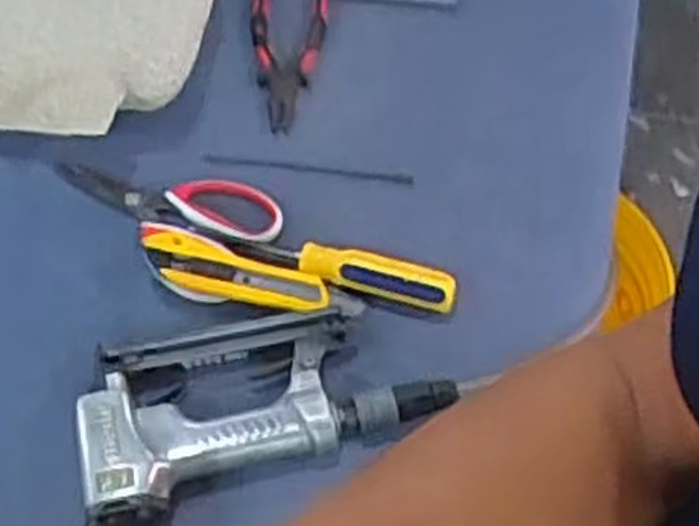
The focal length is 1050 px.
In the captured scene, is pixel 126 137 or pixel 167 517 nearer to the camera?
pixel 167 517

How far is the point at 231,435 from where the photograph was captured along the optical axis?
69.0 centimetres

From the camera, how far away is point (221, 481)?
2.266ft

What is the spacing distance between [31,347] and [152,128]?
0.648 ft

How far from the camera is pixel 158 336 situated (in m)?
0.735

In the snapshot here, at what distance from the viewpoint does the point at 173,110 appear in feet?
2.694

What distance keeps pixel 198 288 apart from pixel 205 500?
5.96 inches

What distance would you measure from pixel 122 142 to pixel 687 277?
21.15 inches

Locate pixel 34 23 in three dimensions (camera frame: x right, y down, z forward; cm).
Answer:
(-25.3, -19.2, 81.6)

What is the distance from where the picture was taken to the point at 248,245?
77.8 cm

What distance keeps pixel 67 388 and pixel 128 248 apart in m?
0.128

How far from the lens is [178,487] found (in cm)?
68.0

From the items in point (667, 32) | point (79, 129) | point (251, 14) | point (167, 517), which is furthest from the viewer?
point (667, 32)

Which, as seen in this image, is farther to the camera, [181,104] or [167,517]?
[181,104]

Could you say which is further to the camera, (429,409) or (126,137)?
(126,137)

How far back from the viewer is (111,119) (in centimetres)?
80.2

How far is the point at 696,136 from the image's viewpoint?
175.6cm

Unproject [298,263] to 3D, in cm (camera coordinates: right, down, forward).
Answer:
(-3.8, 0.1, 76.8)

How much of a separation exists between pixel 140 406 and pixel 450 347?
21.8 cm

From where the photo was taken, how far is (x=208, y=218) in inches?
31.17

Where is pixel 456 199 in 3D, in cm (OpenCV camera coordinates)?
(8.3, -4.9, 82.1)

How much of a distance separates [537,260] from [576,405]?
0.424m

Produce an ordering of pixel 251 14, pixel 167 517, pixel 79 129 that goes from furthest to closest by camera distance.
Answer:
pixel 251 14 → pixel 79 129 → pixel 167 517
